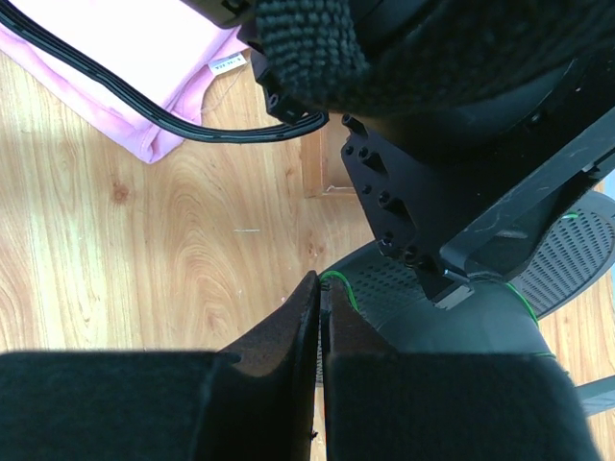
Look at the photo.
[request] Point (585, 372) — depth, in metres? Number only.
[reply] 0.521
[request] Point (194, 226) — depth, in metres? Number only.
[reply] 0.358
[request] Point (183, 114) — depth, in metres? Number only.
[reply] 0.343
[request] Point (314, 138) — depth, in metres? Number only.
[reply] 0.364
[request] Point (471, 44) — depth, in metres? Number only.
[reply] 0.063
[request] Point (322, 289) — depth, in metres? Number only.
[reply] 0.125
